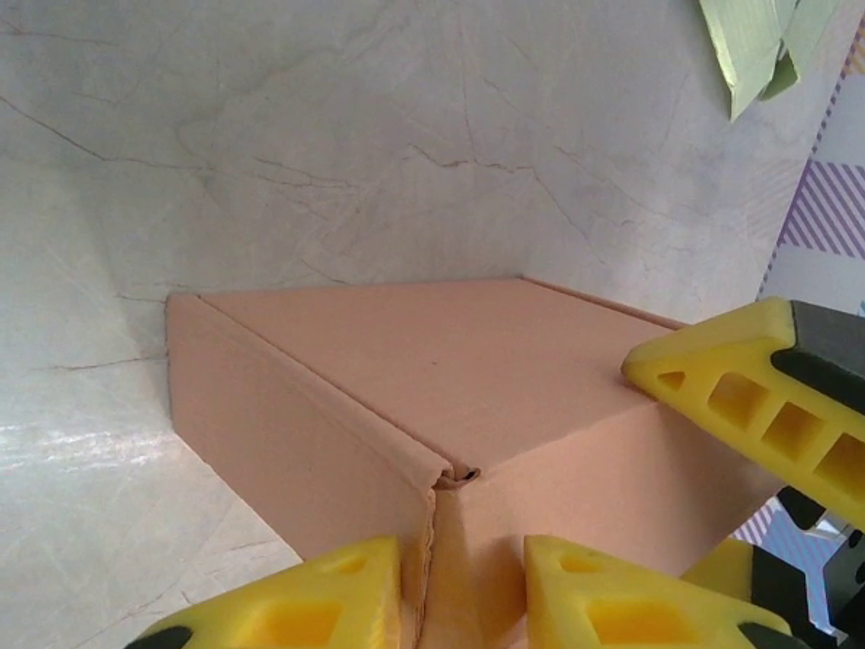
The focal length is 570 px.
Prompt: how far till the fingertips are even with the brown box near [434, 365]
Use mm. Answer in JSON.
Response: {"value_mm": 46}

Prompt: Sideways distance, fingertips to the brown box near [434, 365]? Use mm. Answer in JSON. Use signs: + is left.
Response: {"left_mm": 5}

